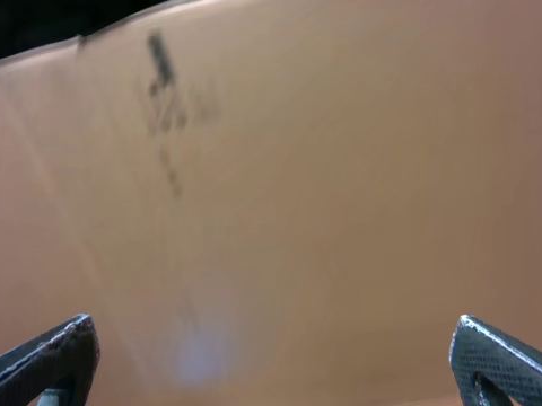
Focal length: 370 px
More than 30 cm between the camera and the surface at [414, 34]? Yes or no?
yes

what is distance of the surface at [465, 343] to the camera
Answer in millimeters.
90 mm

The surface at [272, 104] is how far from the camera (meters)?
0.511 m

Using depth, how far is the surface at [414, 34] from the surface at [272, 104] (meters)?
0.206 m

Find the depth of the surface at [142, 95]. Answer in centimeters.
51.3 cm

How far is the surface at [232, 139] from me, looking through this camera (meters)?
0.533 m

